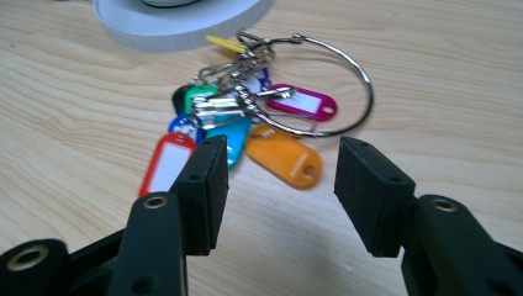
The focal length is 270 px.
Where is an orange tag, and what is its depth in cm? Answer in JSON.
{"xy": [276, 151], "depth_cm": 14.8}
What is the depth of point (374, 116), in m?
0.16
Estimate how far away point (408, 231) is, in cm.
7.1
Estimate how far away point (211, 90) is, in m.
0.17
